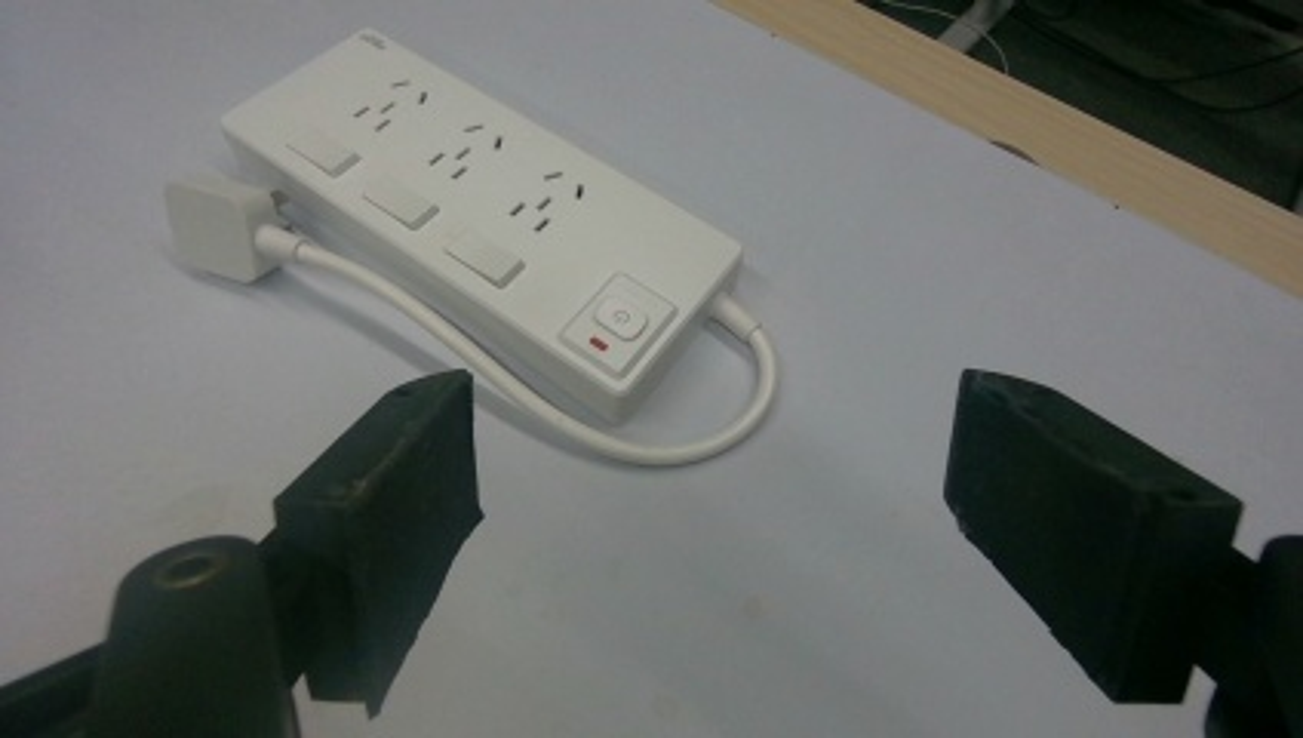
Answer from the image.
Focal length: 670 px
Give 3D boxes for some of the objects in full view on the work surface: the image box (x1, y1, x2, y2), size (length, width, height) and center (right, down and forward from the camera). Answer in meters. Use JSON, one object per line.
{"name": "white power strip", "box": [221, 31, 741, 421], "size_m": [0.215, 0.091, 0.027], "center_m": [-0.073, -0.066, 0.279]}

